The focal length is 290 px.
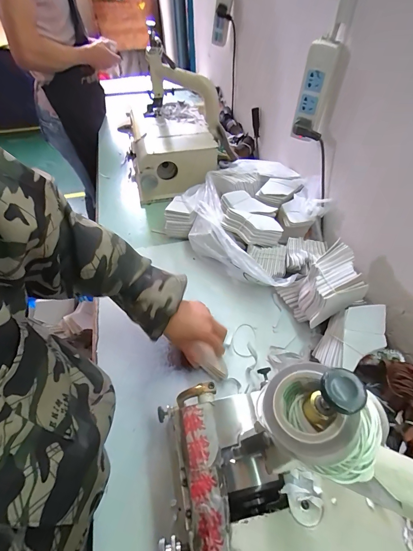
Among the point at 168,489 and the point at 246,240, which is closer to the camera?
the point at 168,489

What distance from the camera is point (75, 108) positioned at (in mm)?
1043

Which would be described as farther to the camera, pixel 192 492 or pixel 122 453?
pixel 122 453

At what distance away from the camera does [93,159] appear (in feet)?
3.652

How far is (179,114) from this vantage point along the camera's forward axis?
88.0 centimetres

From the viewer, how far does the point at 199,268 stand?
0.699 metres

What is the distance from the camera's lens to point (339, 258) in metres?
0.509

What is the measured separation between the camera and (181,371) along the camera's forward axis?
0.533 metres

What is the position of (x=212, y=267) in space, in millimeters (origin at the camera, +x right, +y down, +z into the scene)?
(14, -20, 688)

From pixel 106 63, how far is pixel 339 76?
88.2 centimetres

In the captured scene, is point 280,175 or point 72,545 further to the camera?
point 280,175

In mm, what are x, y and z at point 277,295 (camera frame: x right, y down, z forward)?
(153, 43, 619)

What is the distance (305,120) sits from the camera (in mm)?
591

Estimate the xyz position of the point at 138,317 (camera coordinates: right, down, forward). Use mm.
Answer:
(-106, 66, 448)

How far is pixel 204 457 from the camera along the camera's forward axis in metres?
0.327

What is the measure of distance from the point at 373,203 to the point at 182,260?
17.16 inches

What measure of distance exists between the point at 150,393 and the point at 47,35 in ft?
3.487

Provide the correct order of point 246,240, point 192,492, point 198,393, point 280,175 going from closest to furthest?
point 192,492 → point 198,393 → point 246,240 → point 280,175

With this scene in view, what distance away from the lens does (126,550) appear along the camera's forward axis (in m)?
0.385

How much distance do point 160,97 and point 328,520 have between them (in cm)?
102.1

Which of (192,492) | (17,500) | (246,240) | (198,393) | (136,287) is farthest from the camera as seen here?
(246,240)

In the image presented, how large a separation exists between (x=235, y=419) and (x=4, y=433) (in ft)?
0.789

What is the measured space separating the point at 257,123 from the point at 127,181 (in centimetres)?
46.4
